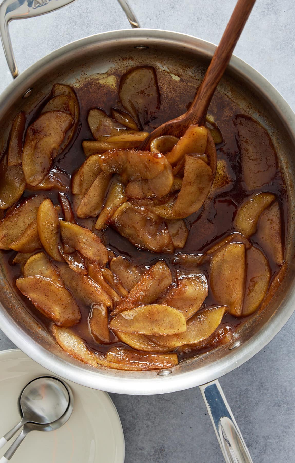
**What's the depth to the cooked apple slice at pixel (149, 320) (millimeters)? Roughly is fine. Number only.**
465

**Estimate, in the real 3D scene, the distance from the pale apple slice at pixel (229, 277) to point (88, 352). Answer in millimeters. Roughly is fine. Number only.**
150

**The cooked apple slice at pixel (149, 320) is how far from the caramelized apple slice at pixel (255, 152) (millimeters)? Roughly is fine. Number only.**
182

